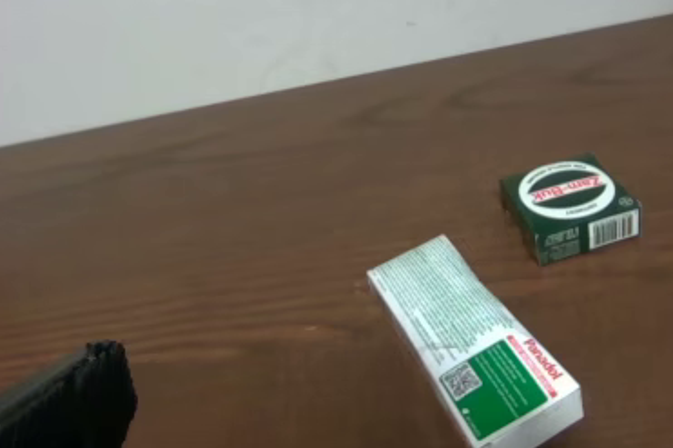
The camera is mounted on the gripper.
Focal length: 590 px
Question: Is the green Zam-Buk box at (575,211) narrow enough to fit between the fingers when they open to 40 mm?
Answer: no

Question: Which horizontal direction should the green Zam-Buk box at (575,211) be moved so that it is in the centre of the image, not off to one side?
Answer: left

